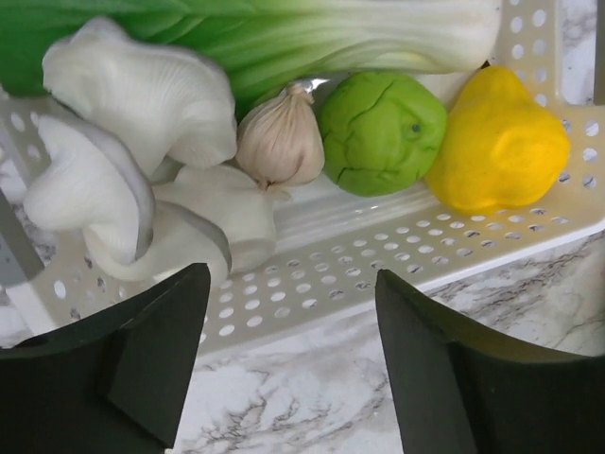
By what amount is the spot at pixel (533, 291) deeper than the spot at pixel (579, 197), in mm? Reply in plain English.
Around 110 mm, I think.
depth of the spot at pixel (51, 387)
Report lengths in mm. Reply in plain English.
58 mm from the camera.
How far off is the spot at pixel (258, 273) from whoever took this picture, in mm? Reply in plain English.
225 mm from the camera.
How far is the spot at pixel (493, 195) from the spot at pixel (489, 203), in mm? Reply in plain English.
Just about 8 mm.
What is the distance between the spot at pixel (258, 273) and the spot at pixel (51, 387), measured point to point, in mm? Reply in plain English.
It comes to 168 mm.
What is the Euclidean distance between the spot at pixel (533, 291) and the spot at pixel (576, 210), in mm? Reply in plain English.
Around 134 mm, point to point.
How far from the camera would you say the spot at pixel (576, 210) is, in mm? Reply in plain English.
The spot at pixel (576, 210) sits about 203 mm away.
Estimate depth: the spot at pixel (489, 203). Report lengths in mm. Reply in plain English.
Around 210 mm.
